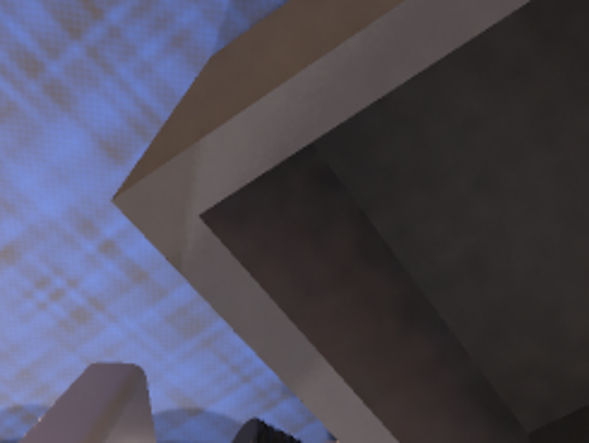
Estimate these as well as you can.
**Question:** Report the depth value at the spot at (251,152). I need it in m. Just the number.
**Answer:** 0.063

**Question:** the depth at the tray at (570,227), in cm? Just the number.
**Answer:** 11.4

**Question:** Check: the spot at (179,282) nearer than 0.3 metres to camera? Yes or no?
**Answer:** Yes.

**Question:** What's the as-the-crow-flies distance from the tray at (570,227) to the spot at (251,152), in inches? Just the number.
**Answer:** 2.8

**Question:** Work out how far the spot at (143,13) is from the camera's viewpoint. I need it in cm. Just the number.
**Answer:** 10.9

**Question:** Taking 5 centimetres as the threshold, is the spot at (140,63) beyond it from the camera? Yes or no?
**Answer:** Yes.

